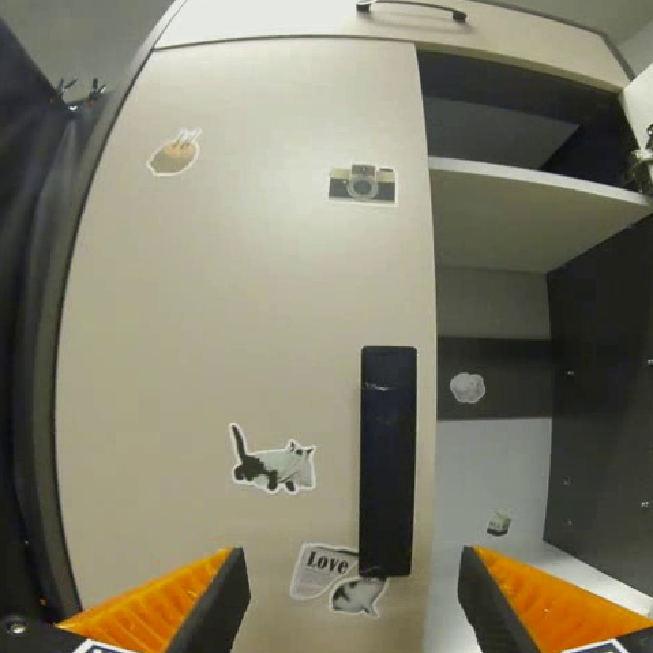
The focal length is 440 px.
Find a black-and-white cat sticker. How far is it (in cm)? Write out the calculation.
Pixel: (271, 461)
Edges: (235, 454), (315, 475)
Apparent size = sqrt((315 - 235)^2 + (475 - 454)^2) = 83 px
Real size: about 5.0 cm
Depth = focal length * real size / apparent size = 440 * 5.0 / 83 = 26.5 cm
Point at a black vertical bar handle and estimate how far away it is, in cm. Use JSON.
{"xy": [386, 460], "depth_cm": 22.7}
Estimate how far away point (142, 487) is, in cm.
24.1
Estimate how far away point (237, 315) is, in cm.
25.7
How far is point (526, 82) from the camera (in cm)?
34.2
